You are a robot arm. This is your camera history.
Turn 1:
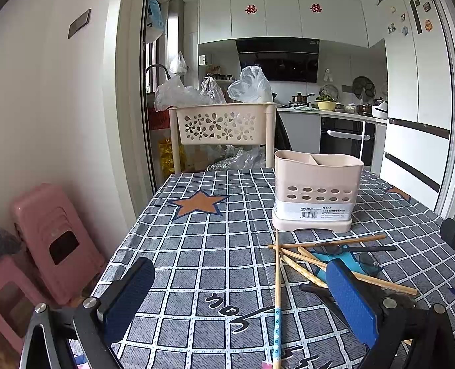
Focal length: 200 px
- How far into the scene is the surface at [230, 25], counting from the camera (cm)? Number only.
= 175
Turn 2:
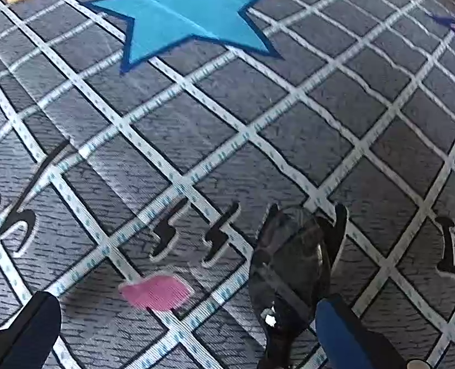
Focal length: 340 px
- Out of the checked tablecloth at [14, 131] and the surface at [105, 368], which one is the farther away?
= checked tablecloth at [14, 131]
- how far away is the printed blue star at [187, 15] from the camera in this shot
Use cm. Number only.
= 20
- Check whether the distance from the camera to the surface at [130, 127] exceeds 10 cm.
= Yes
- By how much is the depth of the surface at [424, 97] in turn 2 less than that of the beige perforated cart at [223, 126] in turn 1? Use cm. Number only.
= 52
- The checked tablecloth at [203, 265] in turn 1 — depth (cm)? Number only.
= 28
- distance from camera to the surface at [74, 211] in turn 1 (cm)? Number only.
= 77
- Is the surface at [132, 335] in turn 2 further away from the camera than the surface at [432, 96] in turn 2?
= No
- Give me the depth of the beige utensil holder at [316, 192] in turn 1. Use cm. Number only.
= 32
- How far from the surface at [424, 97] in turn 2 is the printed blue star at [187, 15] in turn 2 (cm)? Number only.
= 16
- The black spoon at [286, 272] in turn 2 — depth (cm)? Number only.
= 12
